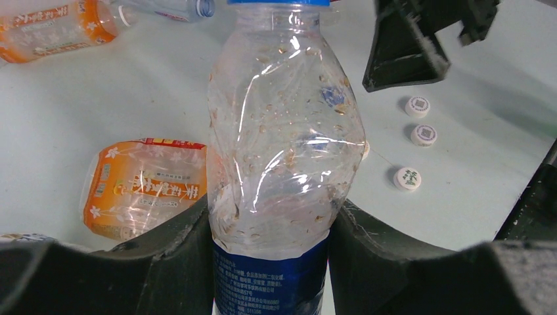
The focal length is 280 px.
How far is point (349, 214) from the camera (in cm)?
10.1
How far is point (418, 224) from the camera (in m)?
0.325
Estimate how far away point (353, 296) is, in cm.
8.6
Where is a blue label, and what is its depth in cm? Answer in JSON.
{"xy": [263, 287], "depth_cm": 9.3}
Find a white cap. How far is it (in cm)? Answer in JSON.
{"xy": [424, 136], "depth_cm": 36.3}
